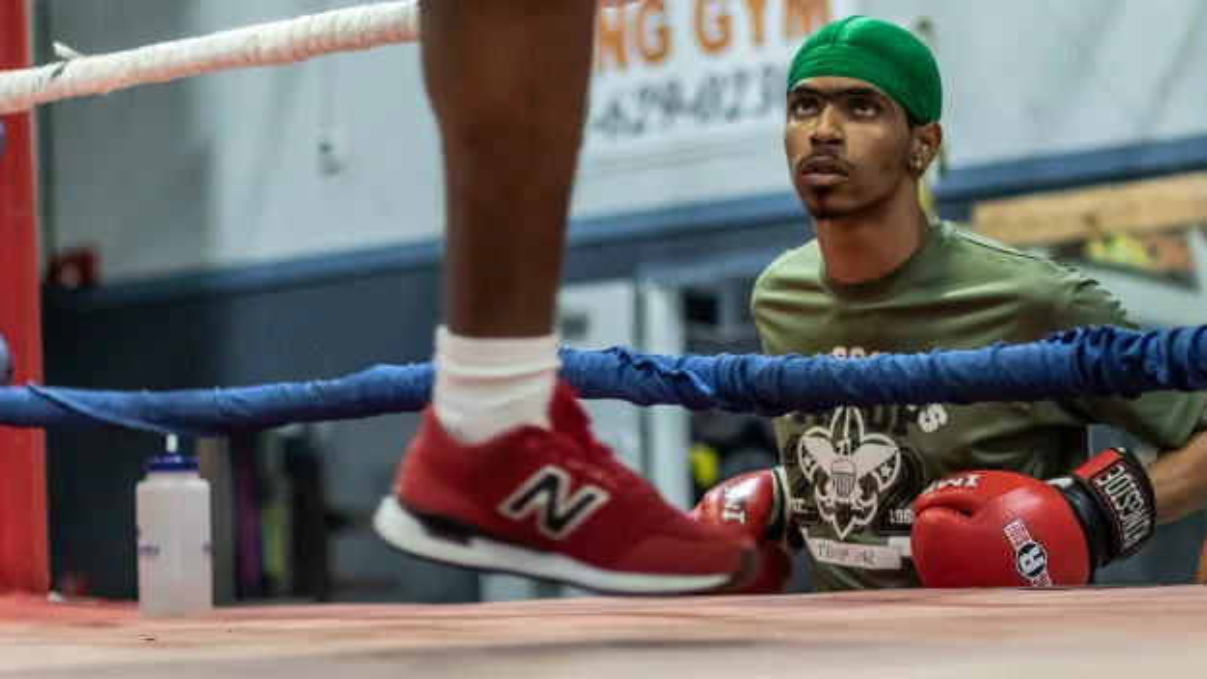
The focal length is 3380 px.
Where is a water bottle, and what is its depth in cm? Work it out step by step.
Position in the image: (172, 537)
Opposite edges: (168, 436), (176, 616)
Size in pixels = sqrt((176 - 168)^2 + (616 - 436)^2) = 180 px
True size: about 18.3 cm
Distance from the camera = focal length * true size / size in pixels = 3380 * 18.3 / 180 = 343.6 cm
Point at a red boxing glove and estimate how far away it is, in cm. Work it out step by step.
Position in the image: (1030, 525)
Opposite edges: (911, 544), (1152, 506)
Size in pixels = sqrt((1152 - 911)^2 + (544 - 506)^2) = 244 px
True size: about 26.5 cm
Distance from the camera = focal length * true size / size in pixels = 3380 * 26.5 / 244 = 367.1 cm
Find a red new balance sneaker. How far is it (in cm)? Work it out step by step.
Position in the image: (552, 512)
Opposite edges: (400, 475), (747, 558)
Size in pixels = sqrt((747 - 400)^2 + (558 - 475)^2) = 357 px
True size: about 26.7 cm
Distance from the camera = focal length * true size / size in pixels = 3380 * 26.7 / 357 = 252.8 cm
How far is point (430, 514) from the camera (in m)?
2.536
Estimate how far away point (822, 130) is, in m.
4.196
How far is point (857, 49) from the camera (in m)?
4.290
